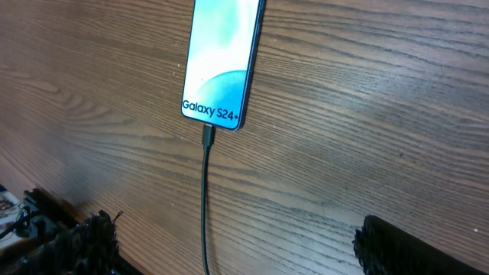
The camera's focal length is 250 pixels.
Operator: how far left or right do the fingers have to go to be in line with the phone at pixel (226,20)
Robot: Left: 1.6 centimetres.
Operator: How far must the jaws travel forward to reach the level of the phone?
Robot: Around 18.3 centimetres.
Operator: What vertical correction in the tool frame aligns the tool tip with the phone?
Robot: Up: 7.4 centimetres.
